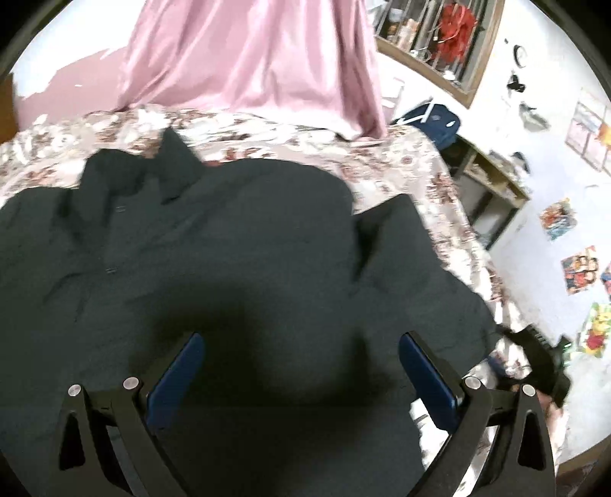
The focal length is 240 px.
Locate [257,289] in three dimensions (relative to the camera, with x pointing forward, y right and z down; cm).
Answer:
(16.0, -3.1, 1.5)

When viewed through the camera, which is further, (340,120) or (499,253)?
(499,253)

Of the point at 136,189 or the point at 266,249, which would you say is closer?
the point at 266,249

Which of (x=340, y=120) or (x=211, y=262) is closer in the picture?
(x=211, y=262)

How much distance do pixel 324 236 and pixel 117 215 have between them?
0.26 meters

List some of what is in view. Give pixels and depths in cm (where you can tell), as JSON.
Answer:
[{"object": "cream bedspread", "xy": [401, 168], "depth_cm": 75.4}, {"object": "wooden shelf", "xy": [492, 183], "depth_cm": 100.3}, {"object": "wooden-framed barred window", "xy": [438, 41]}, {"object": "dark green shirt", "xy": [237, 244], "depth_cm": 18.1}, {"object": "pink curtain", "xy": [251, 57]}, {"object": "red ornament", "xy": [456, 30]}]

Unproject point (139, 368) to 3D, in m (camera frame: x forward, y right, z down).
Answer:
(0.125, -0.113, 0.071)

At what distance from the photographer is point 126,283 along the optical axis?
16.5 cm

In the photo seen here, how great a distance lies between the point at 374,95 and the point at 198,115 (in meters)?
0.63

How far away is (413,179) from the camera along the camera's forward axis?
717 mm

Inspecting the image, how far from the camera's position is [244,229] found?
0.19 meters

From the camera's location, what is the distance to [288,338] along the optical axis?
14.3 cm

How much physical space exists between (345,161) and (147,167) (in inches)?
21.84

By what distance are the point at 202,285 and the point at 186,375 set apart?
0.09 m

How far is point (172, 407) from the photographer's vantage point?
0.07m

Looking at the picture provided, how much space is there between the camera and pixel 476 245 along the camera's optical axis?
556 millimetres

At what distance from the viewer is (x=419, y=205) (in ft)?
2.06

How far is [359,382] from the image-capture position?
136mm
